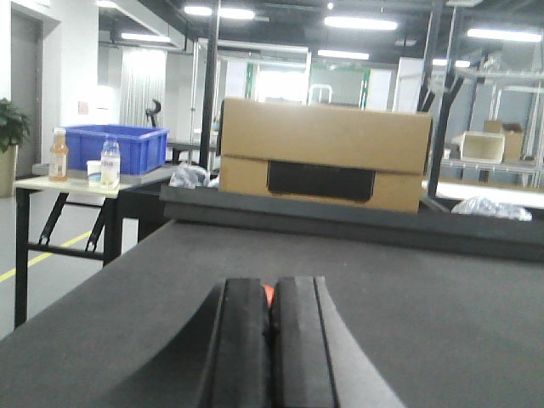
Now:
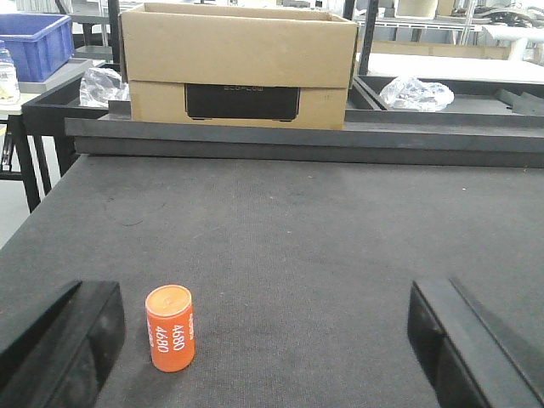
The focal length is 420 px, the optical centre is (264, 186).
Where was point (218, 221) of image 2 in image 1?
[292, 275]
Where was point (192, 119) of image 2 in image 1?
[272, 193]
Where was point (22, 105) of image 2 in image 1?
[119, 191]
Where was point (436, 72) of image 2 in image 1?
[509, 200]
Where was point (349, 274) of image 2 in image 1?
[433, 330]
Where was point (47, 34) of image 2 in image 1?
[150, 139]
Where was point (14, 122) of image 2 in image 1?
[109, 206]
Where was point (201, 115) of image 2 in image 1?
[280, 190]
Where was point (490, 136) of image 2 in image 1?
out of view
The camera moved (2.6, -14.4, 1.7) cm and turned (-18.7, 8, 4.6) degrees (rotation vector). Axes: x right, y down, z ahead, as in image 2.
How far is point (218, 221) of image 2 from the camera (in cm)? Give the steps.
Same point in image 1: (292, 275)
Lens distortion: small
With the camera's turn undone = (292, 275) rotated by (18.7, -8, -4.6) degrees = (234, 136)
Parallax in y = 136 - 221 = -85 px
Pixels from centre = 136 - 186 = -50 px
Depth = (focal length * move down - pixels from centre * move ahead) / parallax = (420 * (-14.4) - (-50) * 1.7) / (-85) = (-6048 - (-85)) / (-85) = -5963 / (-85) = 70.2 cm
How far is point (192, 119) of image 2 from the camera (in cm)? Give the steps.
Same point in image 1: (272, 193)
Lens distortion: small
With the camera's turn undone = (272, 193) rotated by (18.7, -8, -4.6) degrees = (206, 53)
Parallax in y = 53 - 119 = -66 px
Pixels from centre = 53 - 186 = -133 px
Depth = (focal length * move down - pixels from centre * move ahead) / parallax = (420 * (-14.4) - (-133) * 1.7) / (-66) = (-6048 - (-226.1)) / (-66) = -5821.9 / (-66) = 88.2 cm
